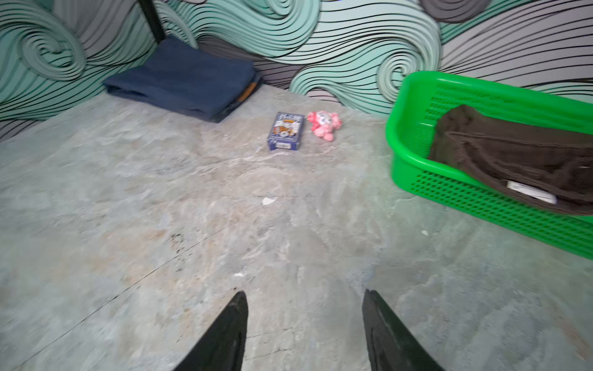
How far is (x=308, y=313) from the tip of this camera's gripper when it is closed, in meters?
0.180

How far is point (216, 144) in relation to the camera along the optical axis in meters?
0.426

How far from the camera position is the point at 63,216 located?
0.320 metres

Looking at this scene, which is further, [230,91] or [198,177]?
[230,91]

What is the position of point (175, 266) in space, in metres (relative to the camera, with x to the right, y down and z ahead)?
(-0.173, 0.105, 0.277)

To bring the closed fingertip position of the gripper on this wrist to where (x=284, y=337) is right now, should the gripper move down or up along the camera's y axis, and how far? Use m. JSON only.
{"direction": "down", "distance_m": 0.112}

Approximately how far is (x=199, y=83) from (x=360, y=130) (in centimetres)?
41.3

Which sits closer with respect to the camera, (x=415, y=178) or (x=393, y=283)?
(x=393, y=283)

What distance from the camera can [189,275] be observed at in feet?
0.889

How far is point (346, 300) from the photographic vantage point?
0.256 m

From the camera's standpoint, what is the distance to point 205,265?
0.279m

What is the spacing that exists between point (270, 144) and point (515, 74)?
0.458 m

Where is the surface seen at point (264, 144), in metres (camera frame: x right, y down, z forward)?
(-0.082, -0.074, 0.427)

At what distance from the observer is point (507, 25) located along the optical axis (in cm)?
33.7

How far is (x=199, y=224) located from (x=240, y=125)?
234 mm

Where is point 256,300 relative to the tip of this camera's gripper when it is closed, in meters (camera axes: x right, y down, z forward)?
(-0.058, 0.084, 0.161)

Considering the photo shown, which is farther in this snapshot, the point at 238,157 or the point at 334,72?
the point at 334,72

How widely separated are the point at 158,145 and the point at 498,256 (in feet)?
1.991

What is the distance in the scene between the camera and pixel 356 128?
46.2 centimetres

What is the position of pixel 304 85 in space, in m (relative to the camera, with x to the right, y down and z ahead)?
(0.002, -0.244, 0.561)

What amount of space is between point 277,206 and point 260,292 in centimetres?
12.2

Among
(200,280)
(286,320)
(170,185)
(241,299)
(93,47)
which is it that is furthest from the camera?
(93,47)

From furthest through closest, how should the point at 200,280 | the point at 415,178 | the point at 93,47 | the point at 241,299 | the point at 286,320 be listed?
the point at 93,47
the point at 415,178
the point at 200,280
the point at 286,320
the point at 241,299

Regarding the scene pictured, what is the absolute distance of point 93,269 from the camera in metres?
0.274

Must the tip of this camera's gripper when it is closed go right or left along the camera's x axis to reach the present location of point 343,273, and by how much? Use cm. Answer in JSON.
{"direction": "right", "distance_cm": 5.2}

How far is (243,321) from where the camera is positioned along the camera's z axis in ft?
0.296

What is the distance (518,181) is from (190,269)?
0.399 meters
